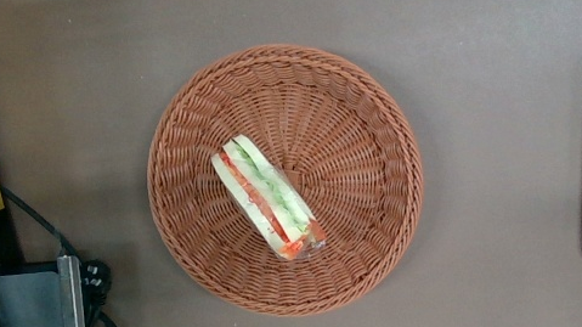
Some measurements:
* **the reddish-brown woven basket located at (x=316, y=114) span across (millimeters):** 292
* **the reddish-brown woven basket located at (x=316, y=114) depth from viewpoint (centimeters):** 52.6
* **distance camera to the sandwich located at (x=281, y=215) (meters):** 0.453
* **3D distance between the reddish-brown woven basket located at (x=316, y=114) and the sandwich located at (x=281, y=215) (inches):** 5.3
